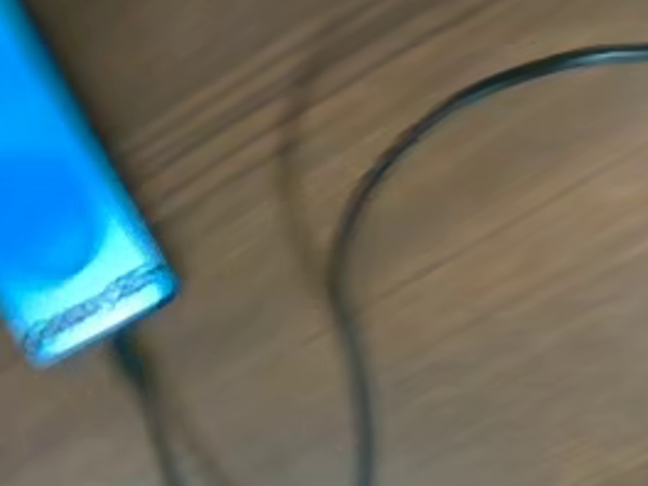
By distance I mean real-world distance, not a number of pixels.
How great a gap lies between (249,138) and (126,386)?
0.396ft

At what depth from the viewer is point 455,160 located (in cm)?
29.4

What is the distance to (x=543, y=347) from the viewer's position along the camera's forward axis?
29.9 centimetres

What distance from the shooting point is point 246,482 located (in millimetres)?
347

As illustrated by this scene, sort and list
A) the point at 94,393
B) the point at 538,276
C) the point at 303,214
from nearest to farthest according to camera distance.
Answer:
1. the point at 538,276
2. the point at 303,214
3. the point at 94,393

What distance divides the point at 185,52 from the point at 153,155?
43 mm

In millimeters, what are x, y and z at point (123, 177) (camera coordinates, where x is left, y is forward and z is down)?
(78, 335, -26)

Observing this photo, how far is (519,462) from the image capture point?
31.1 centimetres

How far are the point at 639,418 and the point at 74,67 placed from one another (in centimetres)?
26.0

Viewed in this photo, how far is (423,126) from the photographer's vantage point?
0.29 meters

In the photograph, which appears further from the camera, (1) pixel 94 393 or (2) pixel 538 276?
(1) pixel 94 393

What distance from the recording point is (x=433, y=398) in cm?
31.5

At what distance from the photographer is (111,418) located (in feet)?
1.18

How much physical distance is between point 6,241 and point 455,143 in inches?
7.21

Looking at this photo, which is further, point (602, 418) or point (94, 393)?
point (94, 393)

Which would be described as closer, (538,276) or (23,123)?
(538,276)

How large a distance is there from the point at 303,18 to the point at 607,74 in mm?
114

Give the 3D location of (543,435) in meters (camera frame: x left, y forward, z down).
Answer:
(-0.087, 0.305, 0.076)

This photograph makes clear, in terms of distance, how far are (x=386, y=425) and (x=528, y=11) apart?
171 mm

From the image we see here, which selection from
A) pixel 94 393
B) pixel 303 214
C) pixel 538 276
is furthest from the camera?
pixel 94 393

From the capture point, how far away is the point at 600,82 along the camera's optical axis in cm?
27.4

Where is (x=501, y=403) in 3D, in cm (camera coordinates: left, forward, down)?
(-7.1, 30.8, 6.4)

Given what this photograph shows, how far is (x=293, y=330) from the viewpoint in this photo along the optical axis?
1.071ft
